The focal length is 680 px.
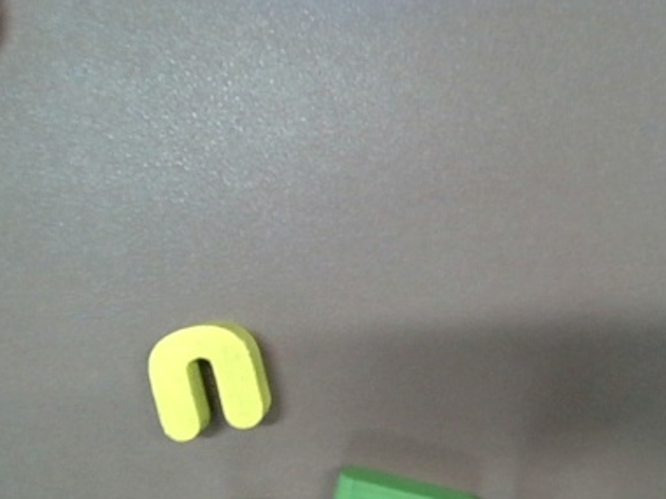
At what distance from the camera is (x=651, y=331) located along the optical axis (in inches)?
5.61

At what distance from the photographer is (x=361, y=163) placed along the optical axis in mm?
152

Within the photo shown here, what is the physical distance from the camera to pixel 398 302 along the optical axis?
0.152 meters

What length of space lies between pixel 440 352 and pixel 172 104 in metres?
0.081

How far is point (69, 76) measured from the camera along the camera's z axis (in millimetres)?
162

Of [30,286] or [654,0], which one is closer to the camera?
[654,0]

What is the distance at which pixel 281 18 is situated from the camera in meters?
0.155

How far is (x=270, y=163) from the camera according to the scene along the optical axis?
0.510 ft

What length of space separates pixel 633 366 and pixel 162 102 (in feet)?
0.396

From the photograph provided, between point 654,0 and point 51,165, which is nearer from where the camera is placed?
point 654,0

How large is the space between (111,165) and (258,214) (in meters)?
0.035

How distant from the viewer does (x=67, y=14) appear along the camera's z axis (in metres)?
0.162

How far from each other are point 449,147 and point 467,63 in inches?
0.73

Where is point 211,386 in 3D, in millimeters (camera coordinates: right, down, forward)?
(-27, 31, 158)

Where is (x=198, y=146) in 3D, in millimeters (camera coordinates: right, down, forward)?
(-29, -23, 158)

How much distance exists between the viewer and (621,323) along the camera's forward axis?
0.471ft

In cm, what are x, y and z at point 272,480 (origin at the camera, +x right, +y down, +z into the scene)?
(-1.4, 5.4, 15.7)

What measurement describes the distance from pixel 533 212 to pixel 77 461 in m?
0.120

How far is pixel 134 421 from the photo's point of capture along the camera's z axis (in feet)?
0.530

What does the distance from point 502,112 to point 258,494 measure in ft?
0.338
